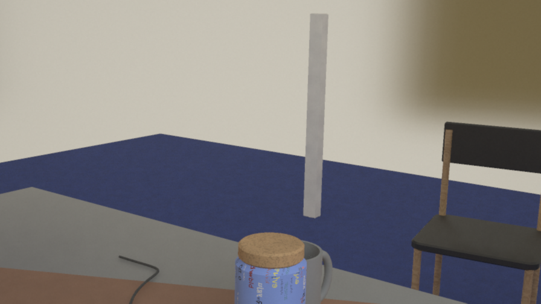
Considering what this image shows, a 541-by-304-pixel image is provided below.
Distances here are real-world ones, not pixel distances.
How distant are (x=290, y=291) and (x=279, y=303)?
0.015m

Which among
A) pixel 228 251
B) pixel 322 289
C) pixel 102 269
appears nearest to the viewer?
pixel 322 289

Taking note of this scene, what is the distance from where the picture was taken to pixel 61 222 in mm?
1085

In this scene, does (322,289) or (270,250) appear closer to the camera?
(270,250)

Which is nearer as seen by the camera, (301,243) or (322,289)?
(301,243)

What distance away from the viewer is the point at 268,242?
24.53 inches

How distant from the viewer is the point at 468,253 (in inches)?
86.20

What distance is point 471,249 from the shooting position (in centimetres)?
221.5

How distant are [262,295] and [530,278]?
1778 mm

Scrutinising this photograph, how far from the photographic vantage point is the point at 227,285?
0.844 m

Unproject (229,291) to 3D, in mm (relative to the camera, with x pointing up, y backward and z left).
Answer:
(-183, -823, 54)

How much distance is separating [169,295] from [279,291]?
259 millimetres

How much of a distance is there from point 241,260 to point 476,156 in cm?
208.0

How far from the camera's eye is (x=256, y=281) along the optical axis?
0.596 m

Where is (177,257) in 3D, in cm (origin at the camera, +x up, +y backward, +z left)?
(-15.8, -93.9, 13.9)

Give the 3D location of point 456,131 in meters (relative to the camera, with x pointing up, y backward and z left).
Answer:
(0.082, -2.531, -0.752)

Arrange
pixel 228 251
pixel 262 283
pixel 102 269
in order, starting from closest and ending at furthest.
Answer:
pixel 262 283 < pixel 102 269 < pixel 228 251

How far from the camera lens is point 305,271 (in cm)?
61.7

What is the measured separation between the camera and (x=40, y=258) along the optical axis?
92.3 cm

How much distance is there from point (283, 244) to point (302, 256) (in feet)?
0.073

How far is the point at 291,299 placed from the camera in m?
0.604

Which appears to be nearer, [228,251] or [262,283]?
[262,283]

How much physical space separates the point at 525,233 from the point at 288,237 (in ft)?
6.615
